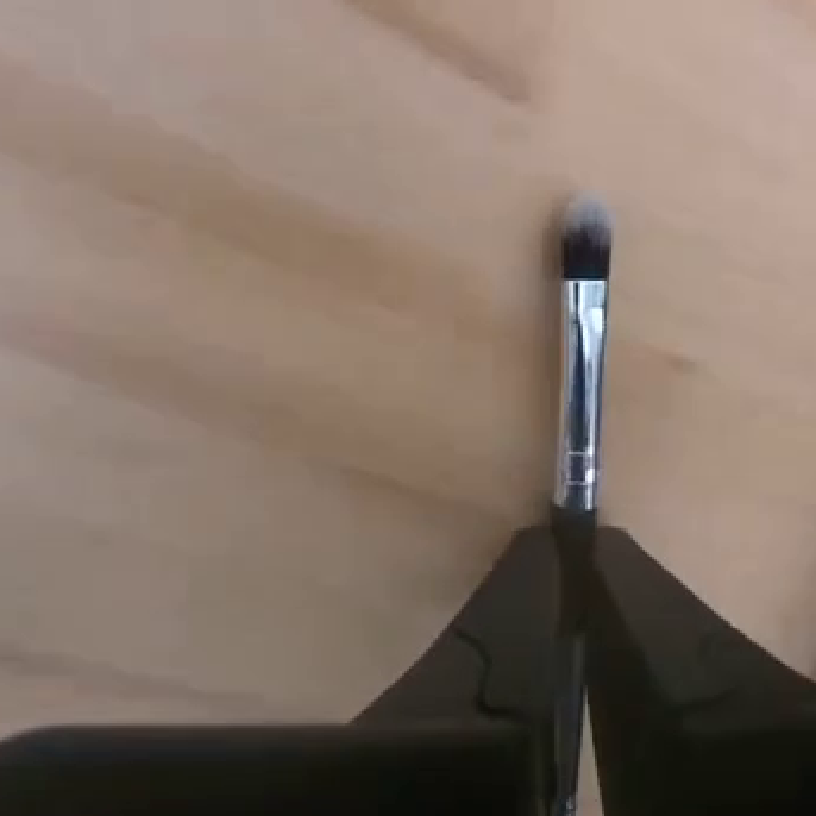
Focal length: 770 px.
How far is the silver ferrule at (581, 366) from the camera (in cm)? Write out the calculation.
Actual size ≈ 2.9 cm
Edges: (575, 510), (585, 282)
Size in the image = √((585 − 575)² + (510 − 282)²) = 228 px
Distance = focal length × actual size ÷ size in the image = 770 × 2.9 ÷ 228 = 9.8 cm
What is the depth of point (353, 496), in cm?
9.6
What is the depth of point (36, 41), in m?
0.076
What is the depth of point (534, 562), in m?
0.091
